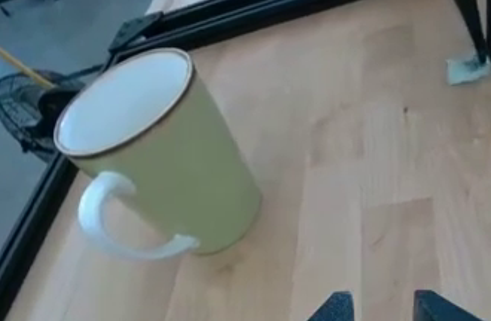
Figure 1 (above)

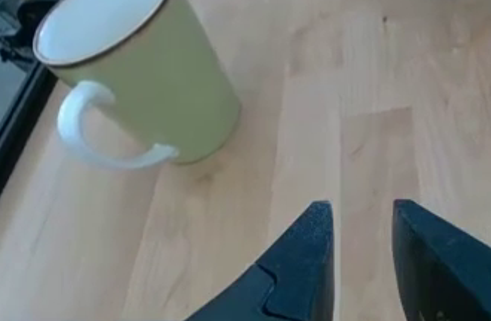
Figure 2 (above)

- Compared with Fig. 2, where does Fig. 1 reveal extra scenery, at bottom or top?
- Top.
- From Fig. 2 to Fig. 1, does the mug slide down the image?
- Yes.
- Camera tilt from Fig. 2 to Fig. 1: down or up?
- Up.
